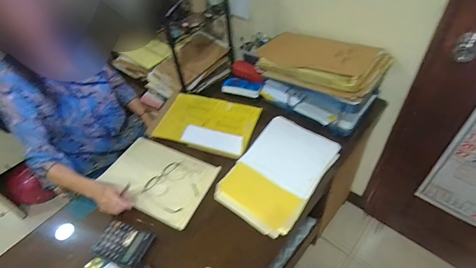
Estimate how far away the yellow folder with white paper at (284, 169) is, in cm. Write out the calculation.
Endpoints: (308, 129), (246, 222)
True size ≈ 33.0 cm
Size in pixels = √((308 - 246)² + (222 - 129)²) = 112 px
Focal length ≈ 300 px
Depth = focal length × true size / size in pixels = 300 × 33.0 / 112 = 88.4 cm
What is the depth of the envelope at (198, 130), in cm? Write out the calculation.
Endpoints: (160, 110), (252, 134)
True size ≈ 33.6 cm
Size in pixels = √((252 - 160)² + (134 - 110)²) = 95 px
Depth = focal length × true size / size in pixels = 300 × 33.6 / 95 = 106.1 cm
